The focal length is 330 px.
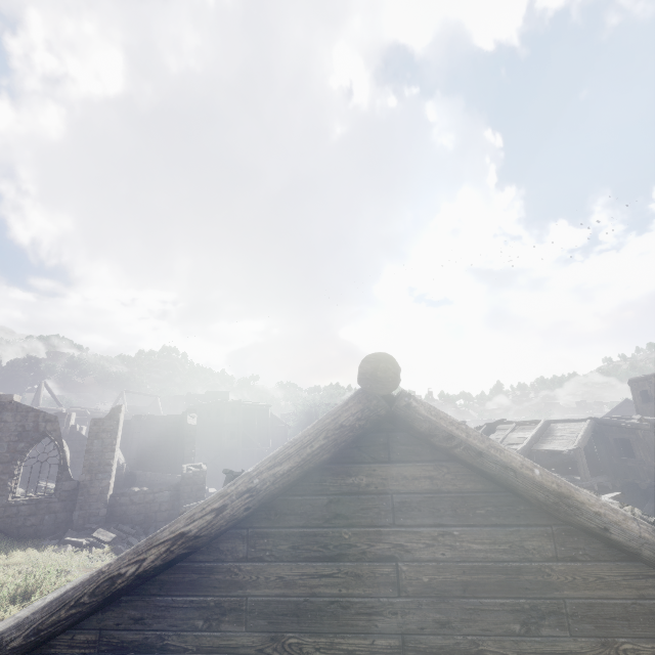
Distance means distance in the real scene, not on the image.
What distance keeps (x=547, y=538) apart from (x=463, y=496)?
827 millimetres

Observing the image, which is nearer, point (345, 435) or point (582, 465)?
point (345, 435)

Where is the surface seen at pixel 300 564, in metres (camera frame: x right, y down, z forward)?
(-0.27, 2.36, 3.26)

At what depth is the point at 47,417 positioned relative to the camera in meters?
16.8

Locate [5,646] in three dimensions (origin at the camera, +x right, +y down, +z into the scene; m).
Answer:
(-3.19, 3.16, 3.25)

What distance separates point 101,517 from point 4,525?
3.83m

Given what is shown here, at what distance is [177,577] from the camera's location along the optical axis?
10.9ft

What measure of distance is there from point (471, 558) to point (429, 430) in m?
1.25

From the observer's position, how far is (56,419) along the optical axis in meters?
17.0

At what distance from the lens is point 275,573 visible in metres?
3.26

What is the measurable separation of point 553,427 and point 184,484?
2169cm

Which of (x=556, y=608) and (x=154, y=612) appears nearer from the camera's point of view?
(x=556, y=608)

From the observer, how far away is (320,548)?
328 cm

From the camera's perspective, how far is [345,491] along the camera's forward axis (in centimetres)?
337

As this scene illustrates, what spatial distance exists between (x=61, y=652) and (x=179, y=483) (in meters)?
17.1

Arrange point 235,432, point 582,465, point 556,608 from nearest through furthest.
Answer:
point 556,608 < point 582,465 < point 235,432

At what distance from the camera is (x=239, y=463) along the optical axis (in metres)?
39.1

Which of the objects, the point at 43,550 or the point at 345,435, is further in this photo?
the point at 43,550

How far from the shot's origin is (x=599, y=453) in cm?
1764

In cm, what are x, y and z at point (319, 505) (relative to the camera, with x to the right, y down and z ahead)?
(-8, 182, 336)

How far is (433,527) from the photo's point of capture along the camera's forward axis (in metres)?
3.23

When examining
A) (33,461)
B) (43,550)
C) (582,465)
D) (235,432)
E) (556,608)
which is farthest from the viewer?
(235,432)

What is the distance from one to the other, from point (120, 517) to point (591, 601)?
20479mm
